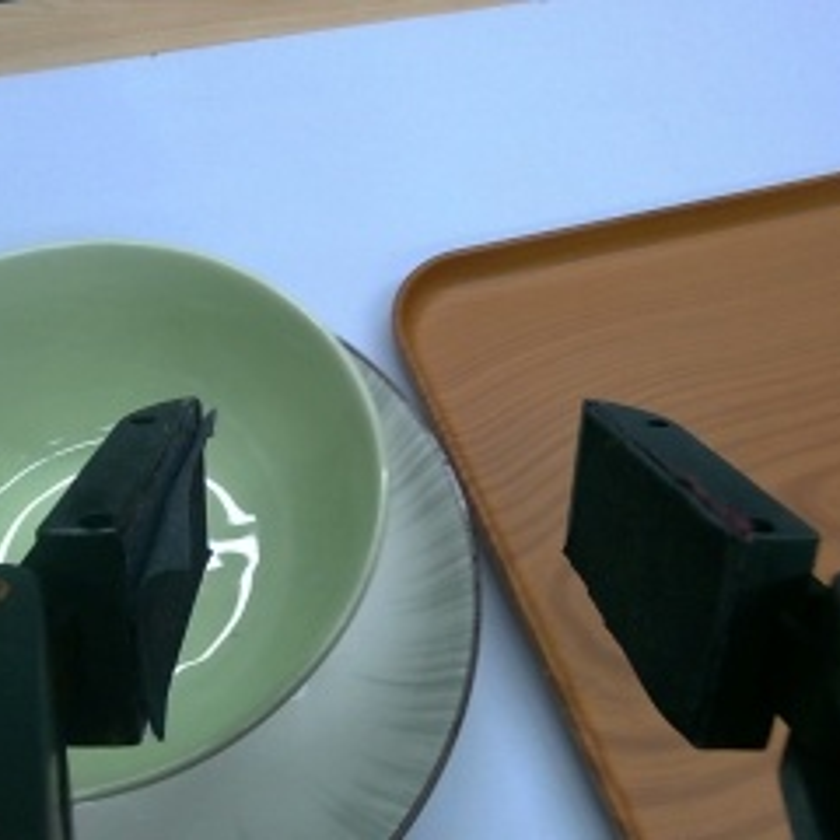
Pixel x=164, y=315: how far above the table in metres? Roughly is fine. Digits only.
0.06

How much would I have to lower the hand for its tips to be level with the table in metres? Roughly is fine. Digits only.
0.10

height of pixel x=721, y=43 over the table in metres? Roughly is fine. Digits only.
0.00

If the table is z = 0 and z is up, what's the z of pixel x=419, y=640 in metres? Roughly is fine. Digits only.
0.02

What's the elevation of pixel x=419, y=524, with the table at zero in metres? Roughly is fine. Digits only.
0.02

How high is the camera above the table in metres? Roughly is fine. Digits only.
0.20

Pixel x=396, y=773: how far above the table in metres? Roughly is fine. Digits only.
0.03

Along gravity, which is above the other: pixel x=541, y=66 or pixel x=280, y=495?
pixel x=280, y=495

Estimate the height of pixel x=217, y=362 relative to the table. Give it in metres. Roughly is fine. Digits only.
0.05

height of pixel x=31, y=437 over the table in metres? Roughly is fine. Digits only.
0.03

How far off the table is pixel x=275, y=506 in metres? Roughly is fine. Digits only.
0.02

